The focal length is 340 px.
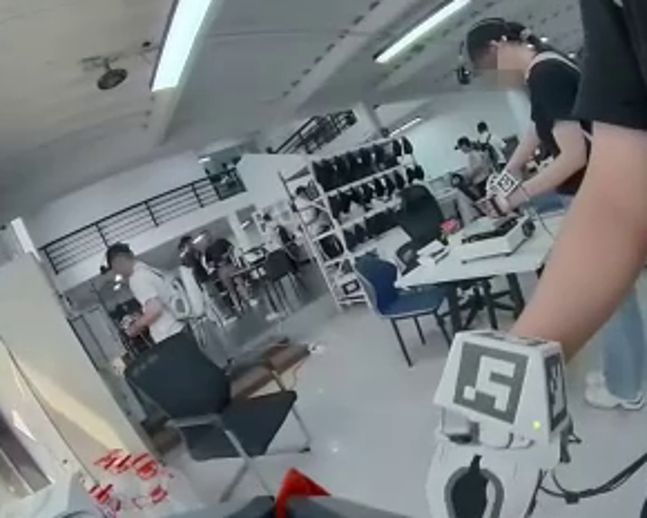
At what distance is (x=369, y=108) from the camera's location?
5164 millimetres

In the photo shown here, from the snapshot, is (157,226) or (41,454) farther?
(157,226)

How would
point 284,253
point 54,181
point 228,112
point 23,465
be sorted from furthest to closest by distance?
point 284,253 > point 228,112 > point 54,181 > point 23,465

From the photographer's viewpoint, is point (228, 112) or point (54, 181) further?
point (228, 112)

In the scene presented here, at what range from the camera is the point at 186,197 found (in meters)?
4.532

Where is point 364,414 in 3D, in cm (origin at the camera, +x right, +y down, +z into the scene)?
(28.4, 97.0, 200.0)

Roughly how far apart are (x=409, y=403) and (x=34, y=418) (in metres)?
2.374

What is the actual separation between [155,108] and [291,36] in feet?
4.822

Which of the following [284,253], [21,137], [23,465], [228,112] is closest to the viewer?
[23,465]

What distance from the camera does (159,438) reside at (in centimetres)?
235.2

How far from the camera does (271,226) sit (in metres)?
4.595

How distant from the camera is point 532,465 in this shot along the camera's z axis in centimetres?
20.3

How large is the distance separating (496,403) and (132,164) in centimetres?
399.5

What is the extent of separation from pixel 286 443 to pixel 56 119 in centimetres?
312.9

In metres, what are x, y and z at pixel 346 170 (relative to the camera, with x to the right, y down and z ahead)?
(0.304, -1.120, 4.391)

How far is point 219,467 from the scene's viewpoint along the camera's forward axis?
1.895 meters

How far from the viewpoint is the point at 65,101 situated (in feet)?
7.121

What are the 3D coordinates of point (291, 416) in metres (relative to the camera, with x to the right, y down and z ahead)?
(-0.218, 1.148, 2.285)

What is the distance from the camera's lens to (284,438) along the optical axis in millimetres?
2019

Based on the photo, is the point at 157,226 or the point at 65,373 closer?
the point at 65,373

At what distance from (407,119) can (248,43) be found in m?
3.288

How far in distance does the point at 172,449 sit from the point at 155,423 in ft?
0.922

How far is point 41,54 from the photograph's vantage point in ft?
5.254
